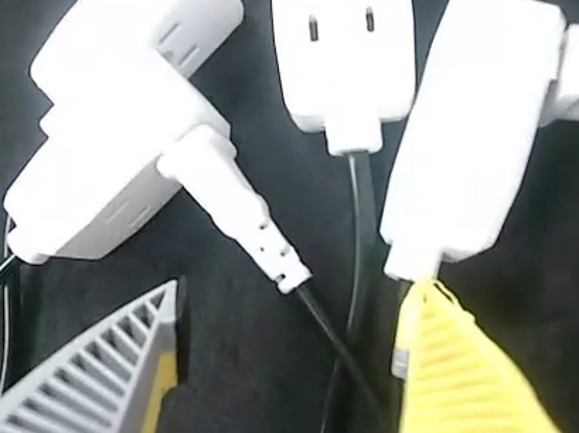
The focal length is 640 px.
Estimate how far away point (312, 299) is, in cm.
14.0
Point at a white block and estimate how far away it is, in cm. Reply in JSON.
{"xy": [477, 137], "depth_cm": 11.7}
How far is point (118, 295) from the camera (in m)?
0.160
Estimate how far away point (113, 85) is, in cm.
14.0
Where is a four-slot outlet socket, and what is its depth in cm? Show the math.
Pixel: (341, 2)
Endpoints: (273, 31), (412, 16)
Size in pixels = √((412 − 273)² + (31 − 16)²) = 140 px
Actual size ≈ 3.0 cm
Depth = focal length × actual size / size in pixels = 640 × 3.0 / 140 = 13.7 cm
